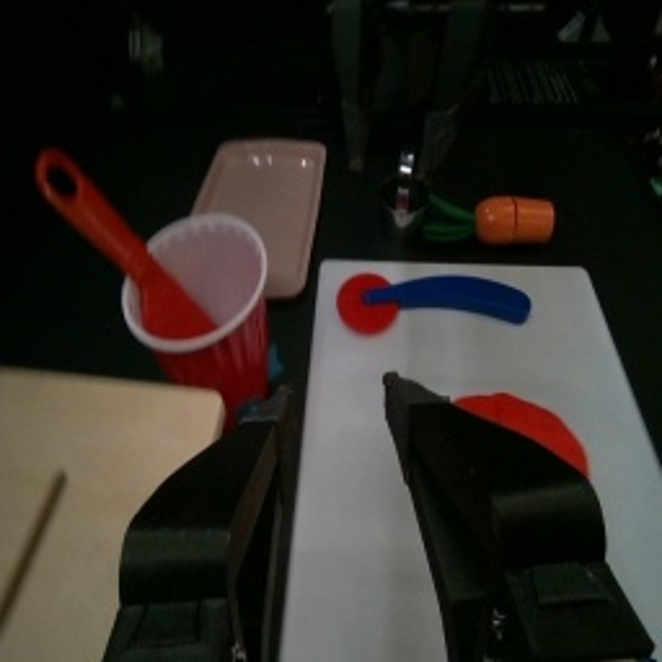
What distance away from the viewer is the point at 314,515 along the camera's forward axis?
32.4 centimetres

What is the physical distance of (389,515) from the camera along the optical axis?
31.7 centimetres

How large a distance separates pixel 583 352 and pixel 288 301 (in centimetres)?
30.0

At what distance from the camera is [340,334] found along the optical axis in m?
0.420

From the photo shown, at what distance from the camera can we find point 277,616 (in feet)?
0.940

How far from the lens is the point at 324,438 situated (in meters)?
0.360

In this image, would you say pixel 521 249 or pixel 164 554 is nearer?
pixel 164 554

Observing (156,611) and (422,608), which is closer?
(156,611)

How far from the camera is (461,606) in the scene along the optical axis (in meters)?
0.100

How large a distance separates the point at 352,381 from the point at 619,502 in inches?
8.93

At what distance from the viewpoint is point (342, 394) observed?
0.383 meters

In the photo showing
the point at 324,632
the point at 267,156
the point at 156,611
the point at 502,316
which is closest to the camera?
the point at 156,611

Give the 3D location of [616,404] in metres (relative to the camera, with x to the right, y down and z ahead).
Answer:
(0.253, 0.047, 0.358)

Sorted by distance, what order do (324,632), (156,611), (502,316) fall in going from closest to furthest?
(156,611), (324,632), (502,316)

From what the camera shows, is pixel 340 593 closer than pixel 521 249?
Yes

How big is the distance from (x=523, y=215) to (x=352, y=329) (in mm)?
219

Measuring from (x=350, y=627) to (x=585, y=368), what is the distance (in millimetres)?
279

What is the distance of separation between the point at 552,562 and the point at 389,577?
0.244m

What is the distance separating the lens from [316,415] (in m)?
0.373

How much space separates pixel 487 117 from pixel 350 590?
55.7 centimetres

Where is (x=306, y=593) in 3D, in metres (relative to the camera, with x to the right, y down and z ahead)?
(-0.019, 0.142, 0.293)

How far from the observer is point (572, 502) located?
2.85 inches

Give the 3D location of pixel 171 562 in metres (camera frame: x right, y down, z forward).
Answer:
(-0.028, 0.029, 0.069)
